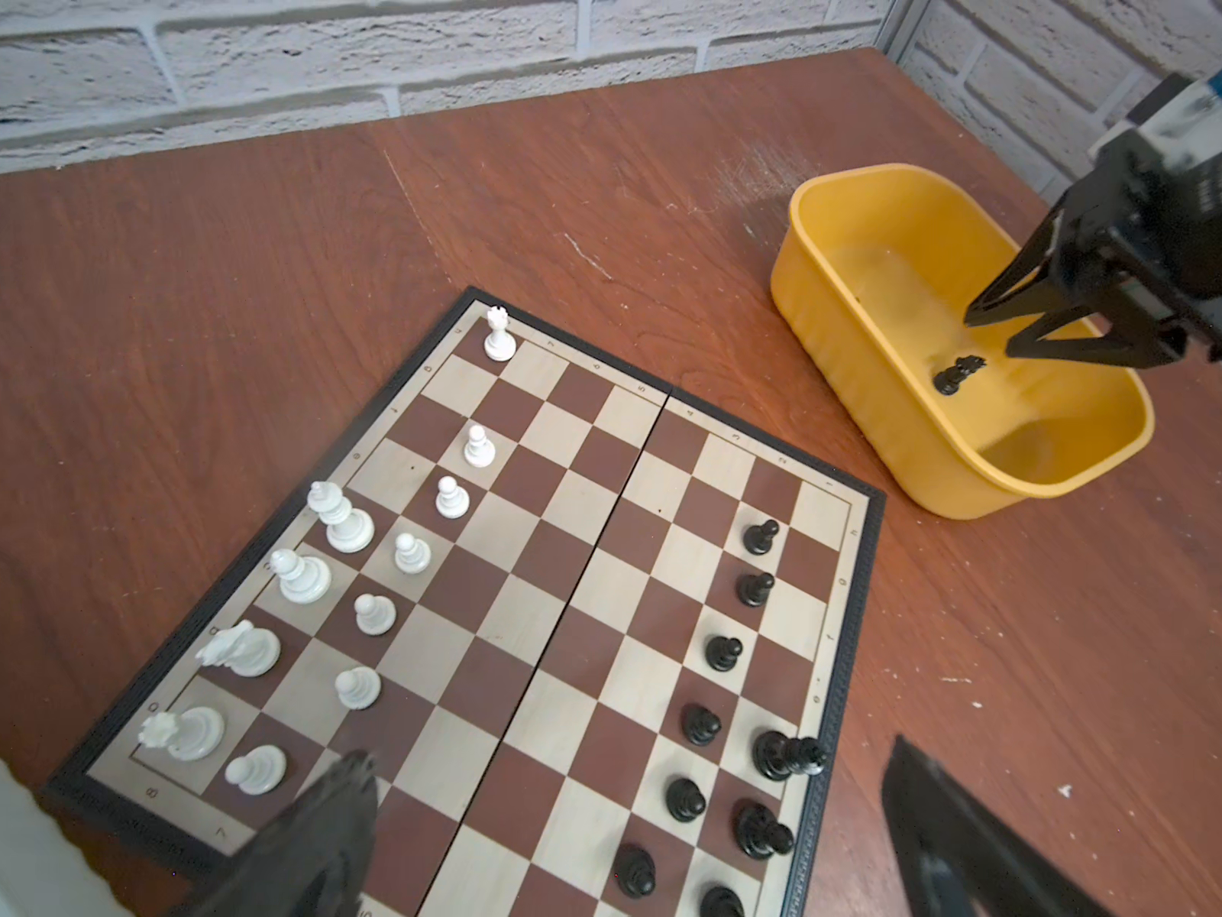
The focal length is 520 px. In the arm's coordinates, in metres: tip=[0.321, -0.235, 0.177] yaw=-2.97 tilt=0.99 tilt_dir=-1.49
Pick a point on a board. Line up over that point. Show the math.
Board: at (541, 660)
Where the gripper would land: (579, 786)
Error right in the image ≈ -0.020 m
Error up in the image ≈ 0.048 m
Image right, in the arm's axes = (cos(yaw), sin(yaw)) = (cos(-2.97), sin(-2.97)) = (-0.985, -0.171)
Image up, in the arm's axes = (-sin(yaw), cos(yaw)) = (0.171, -0.985)
Move = error right * image right + error up * image up = -0.020 * (-0.985, -0.171) + 0.048 * (0.171, -0.985) = (0.028, -0.044) m
New position = tip + move = (0.321, -0.235) + (0.028, -0.044) = (0.349, -0.279) m
Length of the move = sqrt(0.028^2 + (-0.044)^2) = 0.052 m
Already lined up (within 0.02 m)? 0.052 >= 0.02, so no
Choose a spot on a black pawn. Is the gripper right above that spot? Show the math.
Black pawn: at (683, 794)
Where the gripper would land: (579, 786)
Error right in the image ≈ 0.044 m
Error up in the image ≈ -0.004 m
Image right, in the arm's axes = (cos(yaw), sin(yaw)) = (cos(-2.97), sin(-2.97)) = (-0.985, -0.171)
Image up, in the arm's axes = (-sin(yaw), cos(yaw)) = (0.171, -0.985)
Move = error right * image right + error up * image up = 0.044 * (-0.985, -0.171) + (-0.004) * (0.171, -0.985) = (-0.044, -0.004) m
New position = tip + move = (0.321, -0.235) + (-0.044, -0.004) = (0.277, -0.239) m
Length of the move = sqrt((-0.044)^2 + (-0.004)^2) = 0.044 m
Lined up (within 0.02 m)? 0.044 >= 0.02, so no
